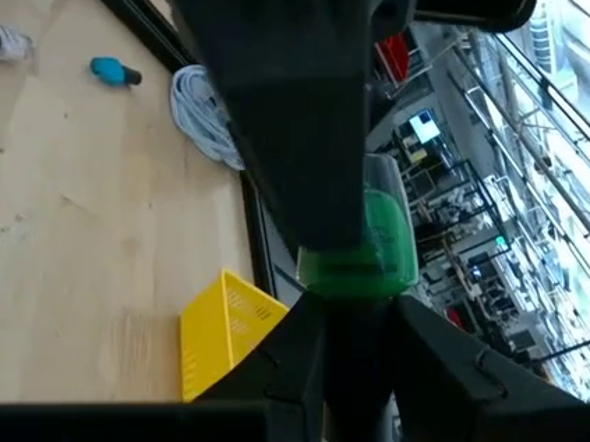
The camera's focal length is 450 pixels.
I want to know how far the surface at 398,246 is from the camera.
~9 centimeters
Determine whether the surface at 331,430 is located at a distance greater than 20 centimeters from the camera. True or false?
false
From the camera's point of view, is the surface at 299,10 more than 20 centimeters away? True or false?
false
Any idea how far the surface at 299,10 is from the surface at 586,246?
~520 centimeters
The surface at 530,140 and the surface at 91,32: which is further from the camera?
the surface at 530,140
